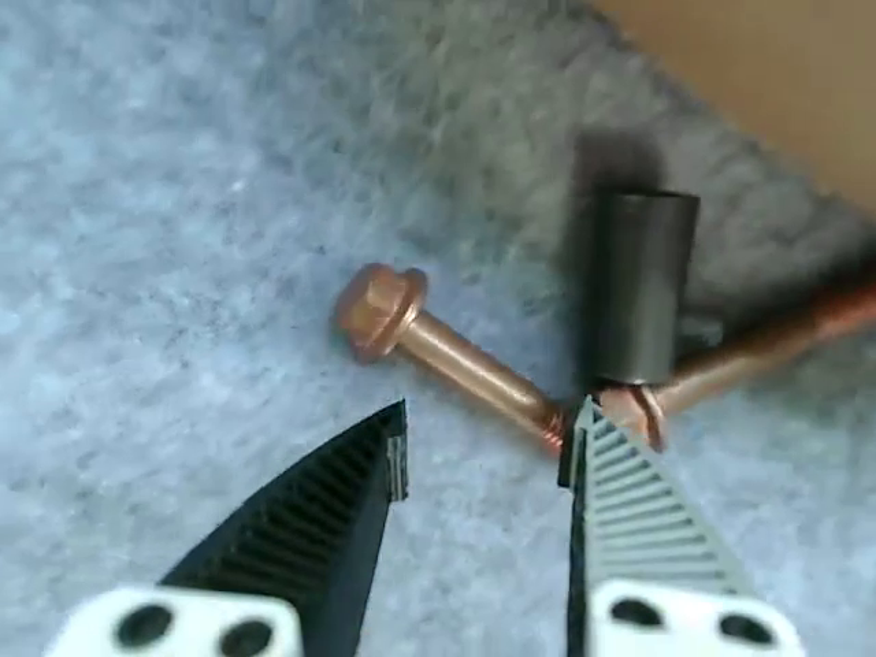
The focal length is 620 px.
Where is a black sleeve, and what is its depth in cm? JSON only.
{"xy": [641, 288], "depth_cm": 11.0}
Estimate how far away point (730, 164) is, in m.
0.111
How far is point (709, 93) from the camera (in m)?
0.103
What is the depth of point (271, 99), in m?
0.102
